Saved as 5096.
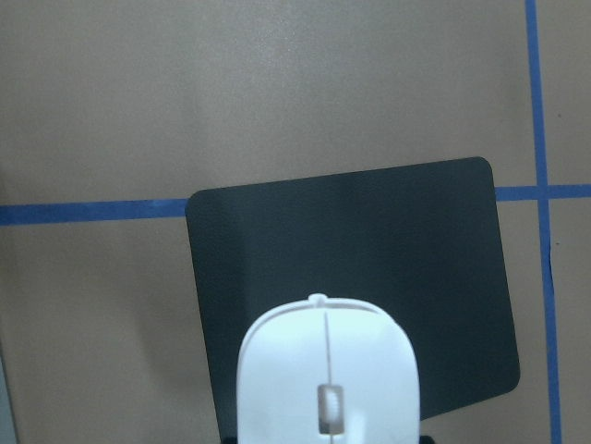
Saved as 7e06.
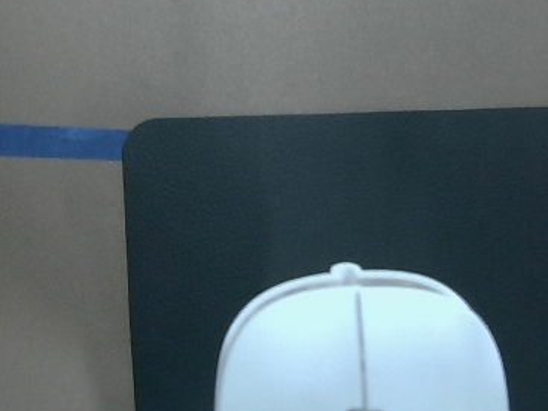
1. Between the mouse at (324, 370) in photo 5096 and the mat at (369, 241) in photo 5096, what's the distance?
approximately 13.5 centimetres
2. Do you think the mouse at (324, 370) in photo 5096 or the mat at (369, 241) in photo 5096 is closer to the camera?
the mouse
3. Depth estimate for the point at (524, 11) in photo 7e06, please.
approximately 26.7 centimetres
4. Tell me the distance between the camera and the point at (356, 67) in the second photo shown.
approximately 24.8 centimetres
